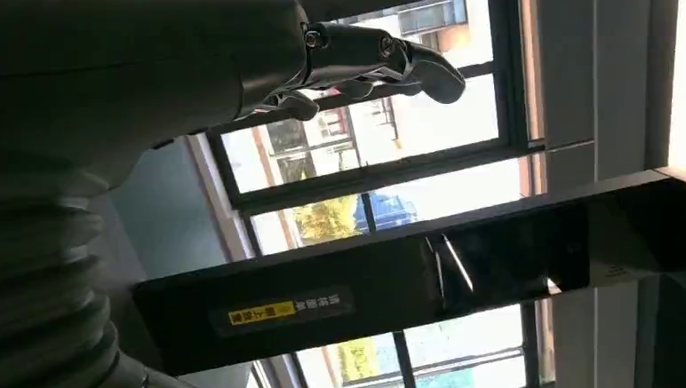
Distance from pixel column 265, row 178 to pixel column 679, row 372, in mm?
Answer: 2466 millimetres.
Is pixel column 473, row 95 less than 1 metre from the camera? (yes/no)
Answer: No.
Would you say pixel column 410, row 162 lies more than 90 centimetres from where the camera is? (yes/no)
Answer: Yes.
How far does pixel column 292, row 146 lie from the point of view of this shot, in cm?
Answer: 212.0 centimetres.
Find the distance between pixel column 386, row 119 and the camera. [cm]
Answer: 205.0 centimetres.
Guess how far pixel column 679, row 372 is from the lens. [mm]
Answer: 1913 millimetres.
